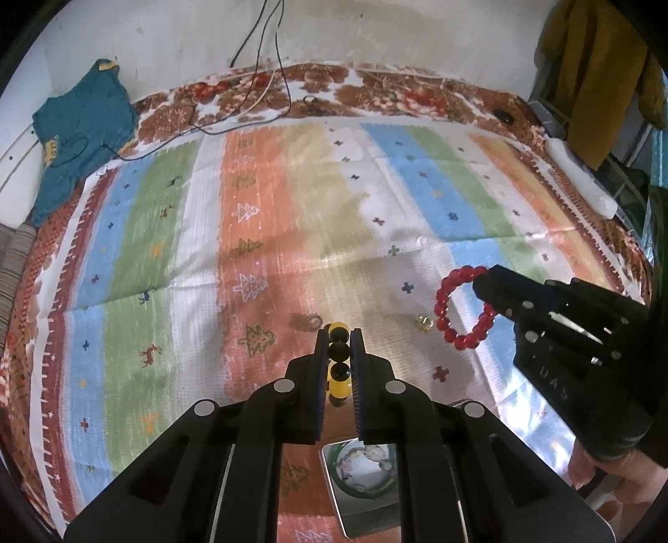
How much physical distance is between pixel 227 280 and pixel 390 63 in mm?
944

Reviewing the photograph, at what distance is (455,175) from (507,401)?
1.454 ft

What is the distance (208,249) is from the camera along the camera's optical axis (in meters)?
0.319

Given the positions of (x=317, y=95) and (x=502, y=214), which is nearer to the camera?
(x=502, y=214)

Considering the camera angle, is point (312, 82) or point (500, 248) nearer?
point (500, 248)

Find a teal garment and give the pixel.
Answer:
(79, 138)

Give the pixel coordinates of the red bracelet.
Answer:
(463, 309)

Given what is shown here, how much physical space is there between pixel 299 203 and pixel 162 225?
0.227 m

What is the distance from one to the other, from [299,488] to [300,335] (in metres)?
0.168

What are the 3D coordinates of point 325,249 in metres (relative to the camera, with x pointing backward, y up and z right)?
(-0.336, 0.034, -0.018)

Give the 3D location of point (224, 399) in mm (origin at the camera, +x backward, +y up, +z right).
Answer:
(-221, -126, -116)

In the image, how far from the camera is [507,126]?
0.706 m

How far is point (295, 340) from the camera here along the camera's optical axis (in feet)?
0.892

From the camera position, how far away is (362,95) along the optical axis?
63.2cm

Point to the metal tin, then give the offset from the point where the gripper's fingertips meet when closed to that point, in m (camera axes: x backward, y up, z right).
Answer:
[363,493], offset (-0.054, -0.180, 0.024)

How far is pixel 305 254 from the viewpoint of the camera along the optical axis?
1.084ft

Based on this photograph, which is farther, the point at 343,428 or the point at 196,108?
the point at 196,108

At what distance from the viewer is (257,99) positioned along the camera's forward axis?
568 millimetres

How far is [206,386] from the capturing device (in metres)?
0.225

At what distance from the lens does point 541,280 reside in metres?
0.354
